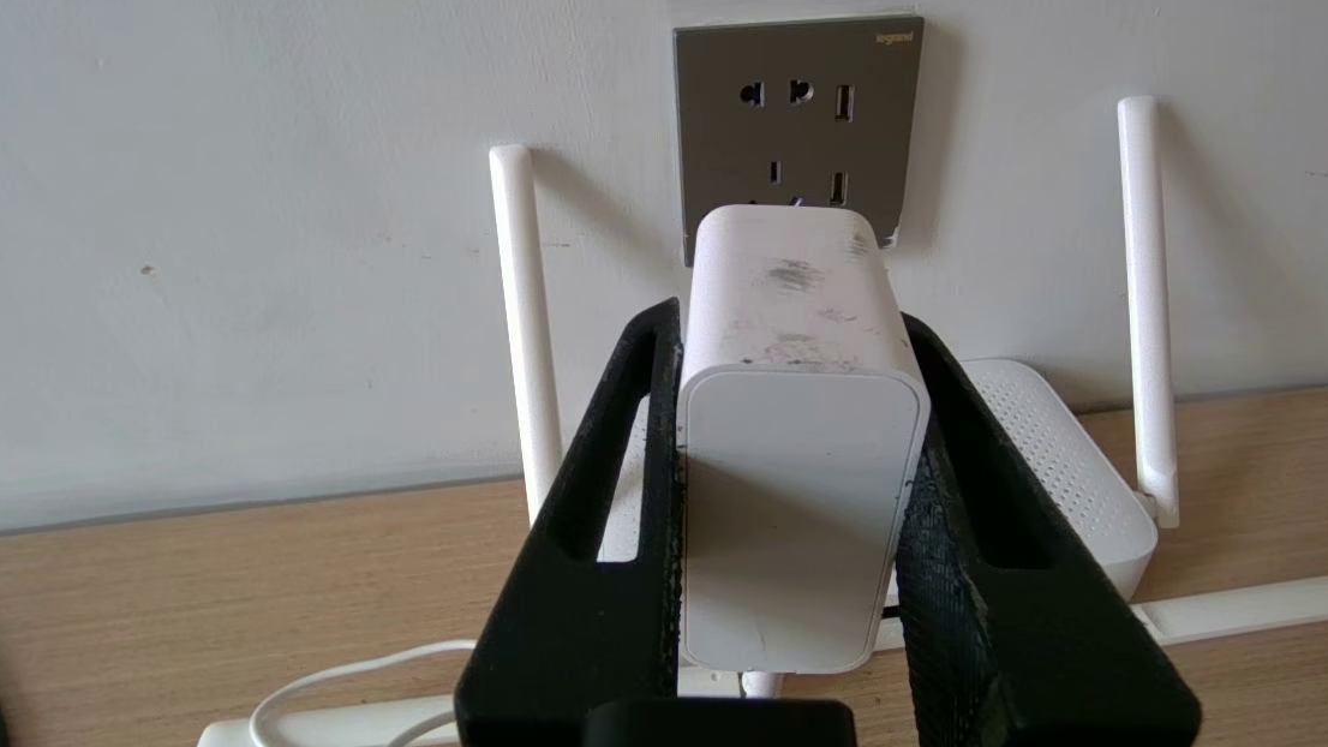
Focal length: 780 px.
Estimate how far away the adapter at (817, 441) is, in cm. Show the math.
Physical size ≈ 2.9 cm
Edges: (681, 441), (923, 441)
Size in the image = 923 - 681 = 242 px
Depth = focal length * physical size / size in the image = 780 * 2.9 / 242 = 9.3 cm
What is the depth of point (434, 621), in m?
0.308
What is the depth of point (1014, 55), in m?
0.298
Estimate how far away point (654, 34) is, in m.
0.269
